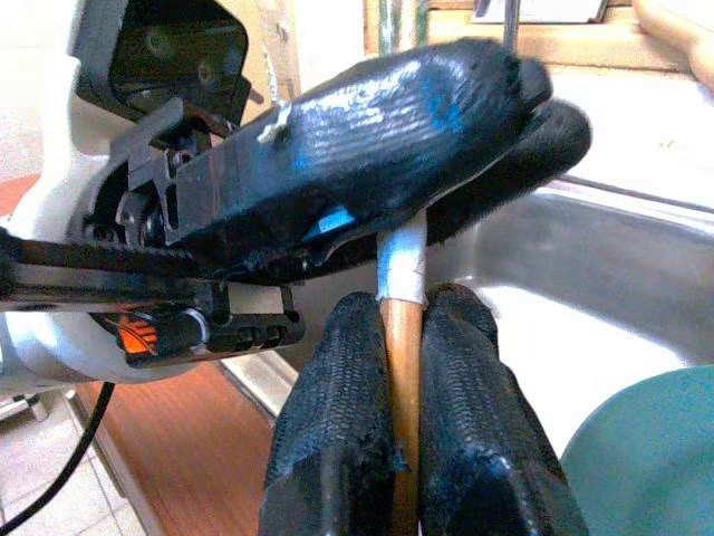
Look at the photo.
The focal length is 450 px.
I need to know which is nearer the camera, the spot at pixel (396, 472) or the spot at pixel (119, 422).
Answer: spot at pixel (396, 472)
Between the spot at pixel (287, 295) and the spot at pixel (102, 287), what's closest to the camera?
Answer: spot at pixel (102, 287)
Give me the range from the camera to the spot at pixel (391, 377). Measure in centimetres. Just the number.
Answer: 7.6
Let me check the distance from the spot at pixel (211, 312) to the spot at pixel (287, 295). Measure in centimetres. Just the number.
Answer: 2.9
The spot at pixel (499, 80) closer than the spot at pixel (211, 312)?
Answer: Yep
